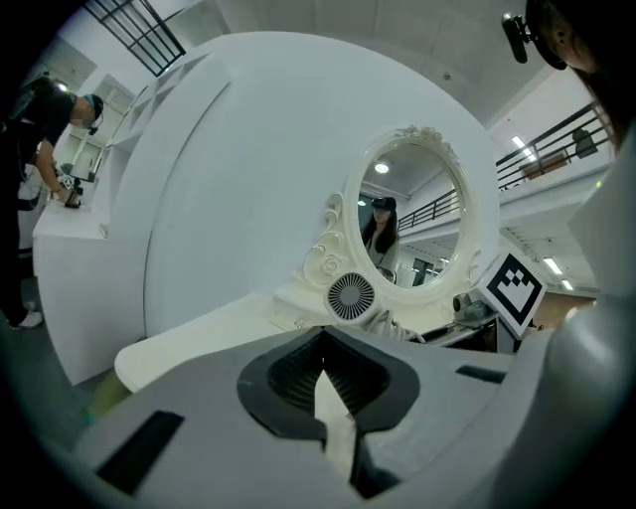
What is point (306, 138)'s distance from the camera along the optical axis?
1.651 feet

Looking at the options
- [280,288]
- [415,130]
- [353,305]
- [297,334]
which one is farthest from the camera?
[415,130]

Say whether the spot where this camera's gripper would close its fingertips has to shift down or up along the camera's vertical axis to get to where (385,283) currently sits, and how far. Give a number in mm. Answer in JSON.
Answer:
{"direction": "down", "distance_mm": 43}

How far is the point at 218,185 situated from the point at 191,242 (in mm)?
265

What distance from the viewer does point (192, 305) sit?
0.520 metres

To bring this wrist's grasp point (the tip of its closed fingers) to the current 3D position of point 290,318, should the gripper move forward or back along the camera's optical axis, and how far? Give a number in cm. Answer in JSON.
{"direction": "forward", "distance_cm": 23.6}

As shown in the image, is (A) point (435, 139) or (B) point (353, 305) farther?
(A) point (435, 139)

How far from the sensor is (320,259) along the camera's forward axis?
458 mm

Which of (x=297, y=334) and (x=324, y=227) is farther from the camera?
(x=324, y=227)

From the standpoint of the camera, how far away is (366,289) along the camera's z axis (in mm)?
168

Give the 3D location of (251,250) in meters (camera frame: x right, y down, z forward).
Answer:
(-0.235, -0.010, 0.503)

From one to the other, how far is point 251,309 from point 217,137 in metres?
0.792

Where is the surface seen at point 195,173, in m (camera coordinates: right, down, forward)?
(-0.574, -0.371, 0.534)

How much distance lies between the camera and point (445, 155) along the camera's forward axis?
445 mm

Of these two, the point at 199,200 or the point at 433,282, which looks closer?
the point at 433,282

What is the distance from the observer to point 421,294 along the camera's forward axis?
17.15 inches

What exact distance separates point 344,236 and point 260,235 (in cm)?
28.4

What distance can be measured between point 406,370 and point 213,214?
27.10 inches

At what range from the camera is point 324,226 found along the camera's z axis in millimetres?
479

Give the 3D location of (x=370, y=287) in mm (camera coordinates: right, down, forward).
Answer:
(60, 41, 167)

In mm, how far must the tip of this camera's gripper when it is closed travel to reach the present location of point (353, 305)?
63

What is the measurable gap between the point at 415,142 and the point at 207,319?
89.1 centimetres

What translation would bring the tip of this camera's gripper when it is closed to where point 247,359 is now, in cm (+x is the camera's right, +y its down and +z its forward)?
(-4.0, -0.5, -5.3)

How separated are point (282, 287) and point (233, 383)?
0.371 meters

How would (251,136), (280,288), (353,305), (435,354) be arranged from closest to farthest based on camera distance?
(435,354)
(353,305)
(280,288)
(251,136)

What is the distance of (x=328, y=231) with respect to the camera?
0.465m

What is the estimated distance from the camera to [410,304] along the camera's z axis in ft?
1.416
